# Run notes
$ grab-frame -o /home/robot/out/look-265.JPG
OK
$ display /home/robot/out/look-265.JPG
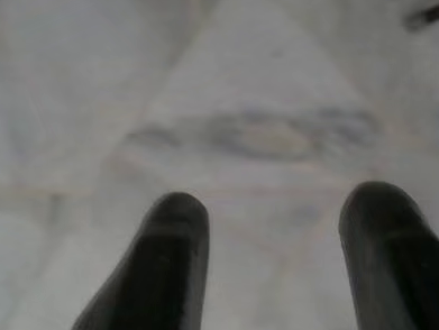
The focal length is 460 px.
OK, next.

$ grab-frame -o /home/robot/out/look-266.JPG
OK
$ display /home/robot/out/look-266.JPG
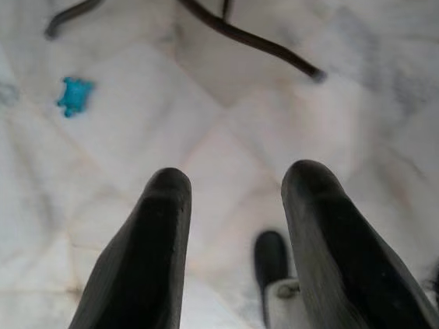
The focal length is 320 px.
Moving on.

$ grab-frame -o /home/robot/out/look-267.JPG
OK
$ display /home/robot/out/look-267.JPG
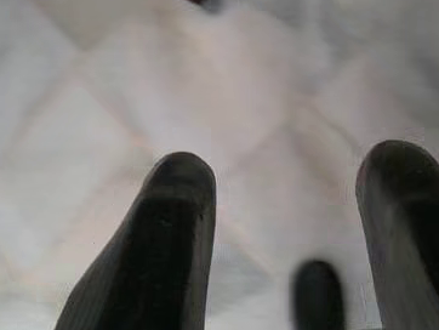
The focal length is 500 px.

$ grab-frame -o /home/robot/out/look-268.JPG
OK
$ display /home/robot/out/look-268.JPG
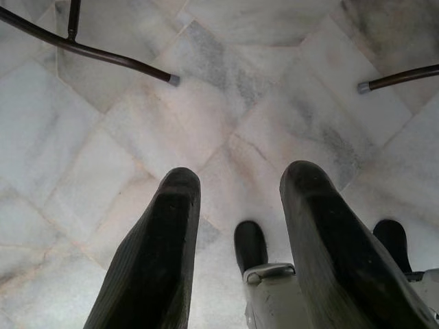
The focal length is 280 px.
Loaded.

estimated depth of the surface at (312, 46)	68.6cm
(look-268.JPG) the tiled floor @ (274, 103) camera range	67.8cm
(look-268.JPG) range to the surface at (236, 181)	66.5cm
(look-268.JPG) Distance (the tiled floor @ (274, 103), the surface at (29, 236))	67.6cm
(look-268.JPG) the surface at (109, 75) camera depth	70.8cm
